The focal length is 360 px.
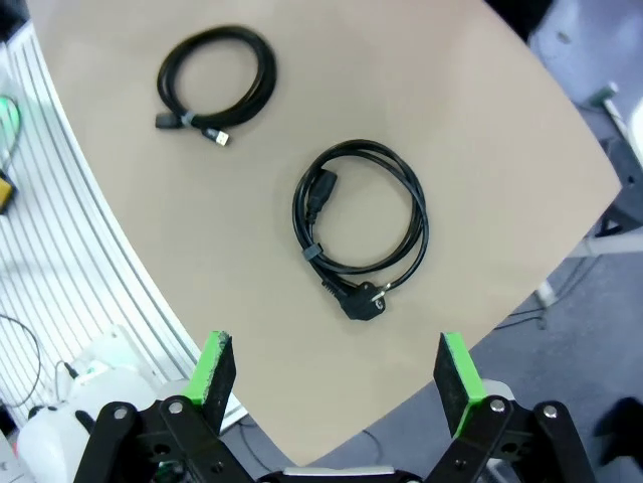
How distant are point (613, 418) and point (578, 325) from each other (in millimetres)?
633

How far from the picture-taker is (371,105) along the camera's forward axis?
402 millimetres

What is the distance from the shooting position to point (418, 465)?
1273 millimetres

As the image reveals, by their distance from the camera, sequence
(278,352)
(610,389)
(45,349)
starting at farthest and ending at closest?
(610,389), (45,349), (278,352)

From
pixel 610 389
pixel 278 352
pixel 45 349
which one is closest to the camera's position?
pixel 278 352

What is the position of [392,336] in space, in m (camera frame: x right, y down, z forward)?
(0.078, 0.092, 0.394)

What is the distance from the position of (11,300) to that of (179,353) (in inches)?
16.01

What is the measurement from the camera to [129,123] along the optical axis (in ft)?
1.310

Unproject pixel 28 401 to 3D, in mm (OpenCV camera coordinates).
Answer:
(-604, 303, 519)

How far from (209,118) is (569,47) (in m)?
1.886

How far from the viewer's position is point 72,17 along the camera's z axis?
1.338 feet

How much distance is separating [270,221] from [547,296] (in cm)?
126.1

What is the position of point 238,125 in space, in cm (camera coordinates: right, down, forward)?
(-9.8, -15.1, 40.0)

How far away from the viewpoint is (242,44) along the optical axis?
404 mm

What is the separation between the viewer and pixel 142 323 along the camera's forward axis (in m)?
0.533

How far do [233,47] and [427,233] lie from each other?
13.15 inches

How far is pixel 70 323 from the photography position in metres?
0.531

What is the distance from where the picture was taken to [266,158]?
1.308 ft

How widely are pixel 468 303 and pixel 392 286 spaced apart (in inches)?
3.87

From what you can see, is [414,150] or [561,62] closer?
[414,150]

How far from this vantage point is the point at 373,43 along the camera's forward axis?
0.406 m

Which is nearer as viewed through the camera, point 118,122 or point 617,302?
point 118,122

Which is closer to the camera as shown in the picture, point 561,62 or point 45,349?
point 45,349
